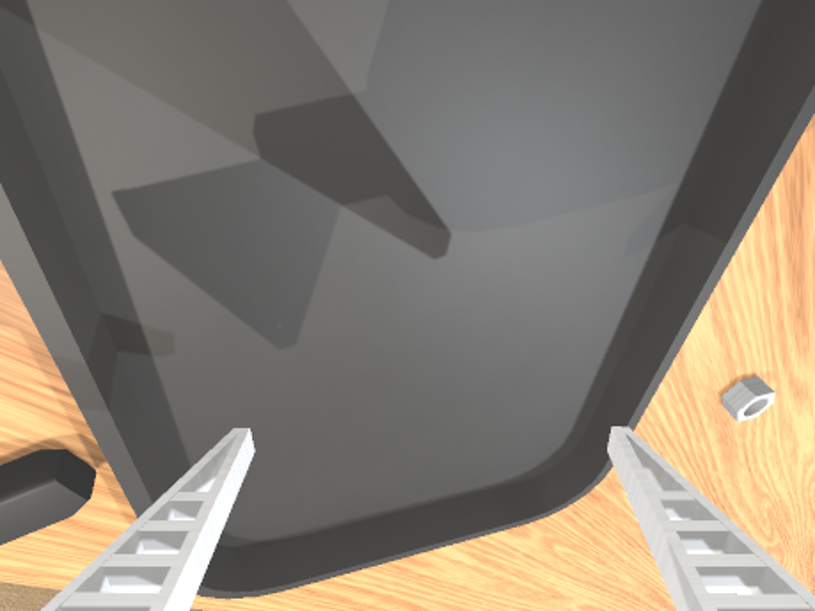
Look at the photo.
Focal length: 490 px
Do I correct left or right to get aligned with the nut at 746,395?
right
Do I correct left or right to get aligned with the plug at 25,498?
left
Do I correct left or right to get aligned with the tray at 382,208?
left
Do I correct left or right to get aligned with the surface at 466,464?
right
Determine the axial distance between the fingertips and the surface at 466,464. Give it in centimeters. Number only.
6.2
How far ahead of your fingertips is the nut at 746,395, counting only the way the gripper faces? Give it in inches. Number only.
3.9
